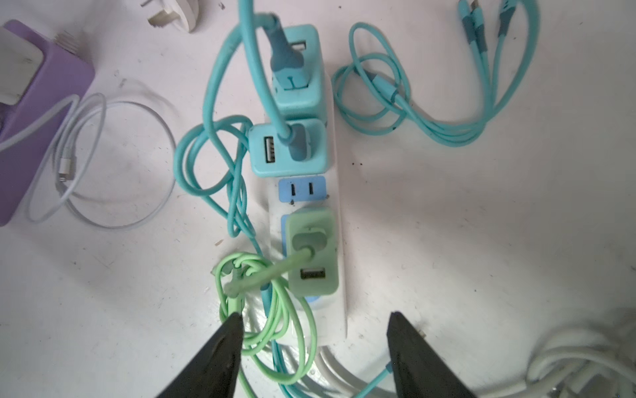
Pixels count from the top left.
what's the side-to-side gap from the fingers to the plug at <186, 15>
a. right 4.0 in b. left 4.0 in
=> b
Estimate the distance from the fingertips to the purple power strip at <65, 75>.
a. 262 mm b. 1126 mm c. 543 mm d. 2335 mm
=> a
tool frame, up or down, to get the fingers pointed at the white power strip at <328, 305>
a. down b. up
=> a
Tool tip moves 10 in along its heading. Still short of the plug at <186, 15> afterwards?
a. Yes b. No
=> b
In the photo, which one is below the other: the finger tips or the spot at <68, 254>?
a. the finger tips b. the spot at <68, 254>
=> a
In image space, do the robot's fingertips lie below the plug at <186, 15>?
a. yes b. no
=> a
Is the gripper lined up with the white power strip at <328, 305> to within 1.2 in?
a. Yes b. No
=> b
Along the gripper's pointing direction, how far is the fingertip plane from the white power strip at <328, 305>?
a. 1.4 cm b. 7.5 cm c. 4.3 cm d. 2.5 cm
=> c
